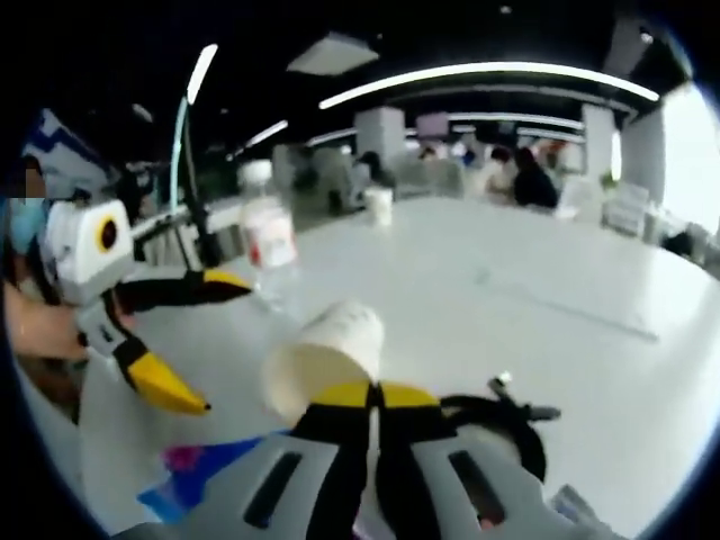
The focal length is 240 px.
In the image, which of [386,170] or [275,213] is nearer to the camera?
[275,213]

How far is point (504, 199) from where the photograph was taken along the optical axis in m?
1.850

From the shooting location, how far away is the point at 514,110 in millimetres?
3577

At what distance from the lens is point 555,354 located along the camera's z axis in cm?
16.6

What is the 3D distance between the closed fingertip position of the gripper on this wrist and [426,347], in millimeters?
90

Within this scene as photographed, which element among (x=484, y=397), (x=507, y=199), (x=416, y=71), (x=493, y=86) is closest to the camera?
(x=484, y=397)

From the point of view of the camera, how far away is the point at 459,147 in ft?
9.636

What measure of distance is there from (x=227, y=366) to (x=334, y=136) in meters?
5.426

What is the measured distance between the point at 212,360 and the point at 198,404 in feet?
0.485

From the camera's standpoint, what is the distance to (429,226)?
0.542 metres

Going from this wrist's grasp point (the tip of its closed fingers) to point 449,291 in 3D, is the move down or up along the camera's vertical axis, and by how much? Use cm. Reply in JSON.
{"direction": "up", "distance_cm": 3.3}

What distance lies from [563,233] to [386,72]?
4.293 m

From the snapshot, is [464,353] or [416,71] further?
[416,71]

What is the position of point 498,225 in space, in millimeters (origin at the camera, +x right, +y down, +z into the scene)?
(317, -120, 520)

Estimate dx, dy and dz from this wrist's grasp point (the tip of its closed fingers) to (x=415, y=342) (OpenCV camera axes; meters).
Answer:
(0.031, 0.009, 0.087)

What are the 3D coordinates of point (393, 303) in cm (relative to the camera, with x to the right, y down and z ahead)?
(2.7, 3.4, 27.7)

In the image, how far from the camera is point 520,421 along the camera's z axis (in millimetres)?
109

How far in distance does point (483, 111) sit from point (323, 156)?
12.110 feet

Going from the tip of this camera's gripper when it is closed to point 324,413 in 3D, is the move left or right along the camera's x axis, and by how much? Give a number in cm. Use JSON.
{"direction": "left", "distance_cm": 2.9}

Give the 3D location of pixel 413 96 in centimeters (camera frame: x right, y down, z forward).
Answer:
(93.8, -385.3, 407.2)

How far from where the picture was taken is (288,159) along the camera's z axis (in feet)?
14.683

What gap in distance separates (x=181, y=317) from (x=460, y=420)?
374 mm

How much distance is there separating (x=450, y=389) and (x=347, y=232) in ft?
1.467

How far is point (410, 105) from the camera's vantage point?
173.58 inches

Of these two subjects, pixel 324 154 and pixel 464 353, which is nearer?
pixel 464 353

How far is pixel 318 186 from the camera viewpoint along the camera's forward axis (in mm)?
4722

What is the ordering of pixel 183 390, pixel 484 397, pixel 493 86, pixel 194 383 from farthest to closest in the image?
pixel 493 86, pixel 194 383, pixel 484 397, pixel 183 390
